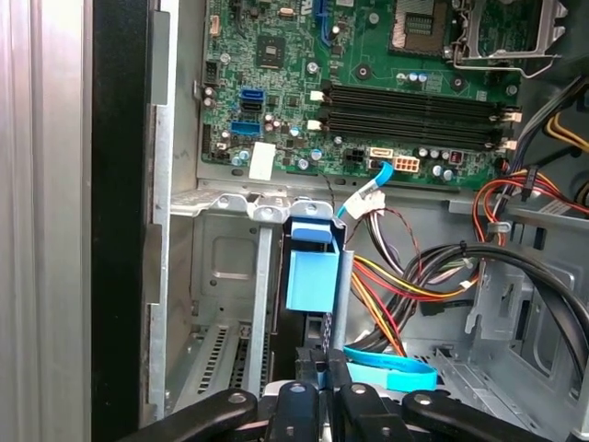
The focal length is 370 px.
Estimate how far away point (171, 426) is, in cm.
8.8
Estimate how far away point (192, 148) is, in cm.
27.0
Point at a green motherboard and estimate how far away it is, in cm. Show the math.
Pixel: (373, 57)
Edge pixels: (202, 82), (516, 97)
Apparent span = √((516 − 202)² + (97 − 82)²) = 314 px
Actual span ≈ 24.4 cm
Depth = focal length × actual span ÷ apparent span = 370 × 24.4 ÷ 314 = 28.8 cm
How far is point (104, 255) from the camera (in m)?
0.134
